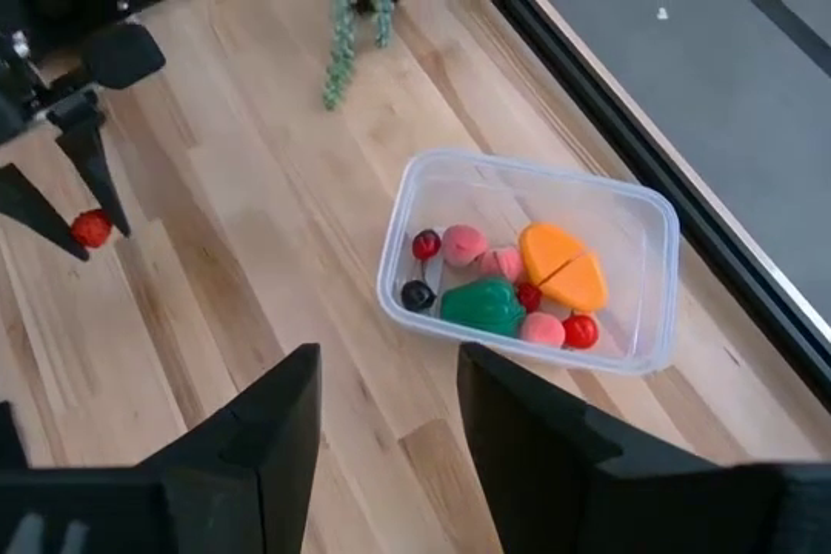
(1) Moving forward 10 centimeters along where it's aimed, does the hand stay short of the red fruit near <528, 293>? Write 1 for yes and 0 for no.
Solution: 1
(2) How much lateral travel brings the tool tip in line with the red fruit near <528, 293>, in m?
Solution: 0.119 meters to the right
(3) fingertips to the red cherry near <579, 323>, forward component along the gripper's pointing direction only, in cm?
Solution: 22.5 centimeters
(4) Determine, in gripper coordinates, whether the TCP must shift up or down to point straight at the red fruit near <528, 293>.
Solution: down
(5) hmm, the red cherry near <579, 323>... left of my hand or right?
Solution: right
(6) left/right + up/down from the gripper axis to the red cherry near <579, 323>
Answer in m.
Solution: 0.153 meters to the right / 0.099 meters down
